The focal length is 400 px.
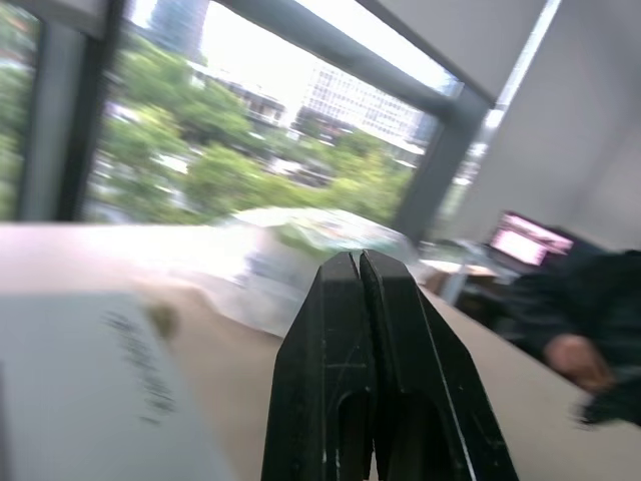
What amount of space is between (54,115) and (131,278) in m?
0.64

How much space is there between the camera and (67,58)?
83.0cm

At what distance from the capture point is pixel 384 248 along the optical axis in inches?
22.48

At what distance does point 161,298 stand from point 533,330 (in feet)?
2.61

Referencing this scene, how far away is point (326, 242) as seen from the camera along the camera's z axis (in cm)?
49.6

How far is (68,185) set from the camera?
3.073 ft

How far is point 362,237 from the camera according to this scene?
1.862ft

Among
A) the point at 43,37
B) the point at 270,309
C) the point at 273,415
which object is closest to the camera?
the point at 273,415

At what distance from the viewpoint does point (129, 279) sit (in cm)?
45.3

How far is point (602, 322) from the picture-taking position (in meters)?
0.83

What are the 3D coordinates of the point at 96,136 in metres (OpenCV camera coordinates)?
(-0.535, -0.248, 0.920)

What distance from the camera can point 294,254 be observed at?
0.45 metres

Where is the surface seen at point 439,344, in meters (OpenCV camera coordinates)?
(0.019, 0.017, 0.064)

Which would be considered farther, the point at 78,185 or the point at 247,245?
the point at 78,185

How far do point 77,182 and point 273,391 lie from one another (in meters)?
1.07

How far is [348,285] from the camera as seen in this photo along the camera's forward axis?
0.248 ft

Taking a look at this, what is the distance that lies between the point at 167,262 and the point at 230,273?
97mm

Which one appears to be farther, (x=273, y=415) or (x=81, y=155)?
(x=81, y=155)

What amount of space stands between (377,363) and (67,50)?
3.381 feet

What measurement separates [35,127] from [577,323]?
127.1cm

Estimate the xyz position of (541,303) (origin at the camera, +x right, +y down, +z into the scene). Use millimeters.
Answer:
(507, 143, 918)

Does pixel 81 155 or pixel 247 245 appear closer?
pixel 247 245

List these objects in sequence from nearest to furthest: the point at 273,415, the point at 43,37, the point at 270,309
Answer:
the point at 273,415, the point at 270,309, the point at 43,37
